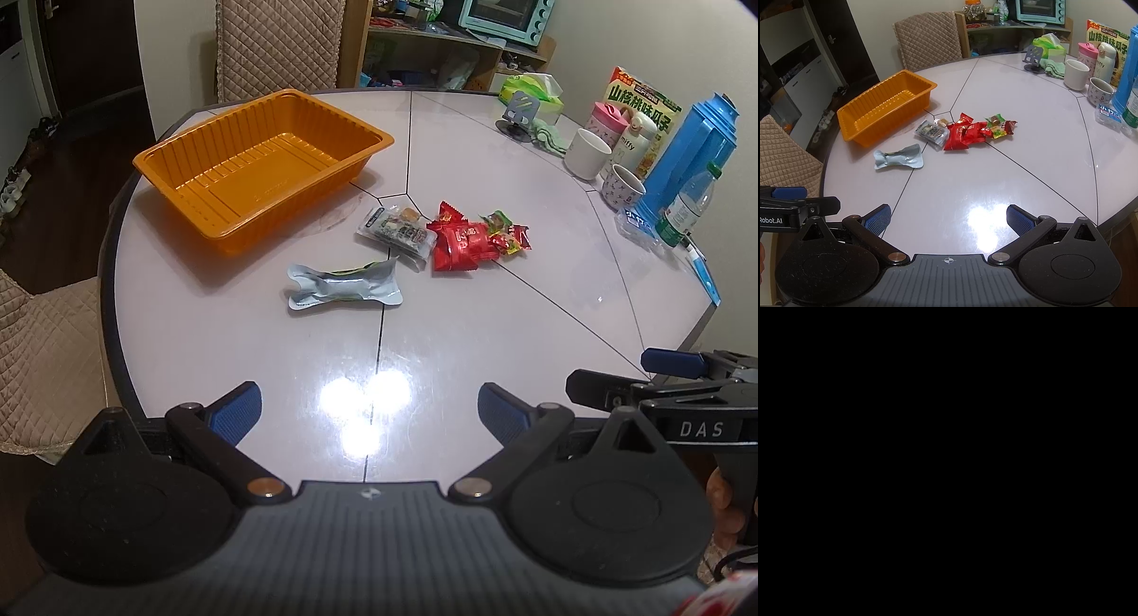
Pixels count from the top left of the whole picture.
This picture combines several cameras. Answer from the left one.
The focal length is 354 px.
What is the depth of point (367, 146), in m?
0.45
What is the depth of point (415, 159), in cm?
52.7
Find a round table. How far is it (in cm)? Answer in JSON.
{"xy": [474, 341], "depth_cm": 35.7}
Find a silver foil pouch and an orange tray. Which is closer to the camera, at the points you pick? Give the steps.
Silver foil pouch: at (344, 287), depth ~ 34.2 cm
Orange tray: at (265, 166), depth ~ 45.9 cm
Depths: 34.2 < 45.9
Answer: silver foil pouch
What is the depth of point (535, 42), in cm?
113.6
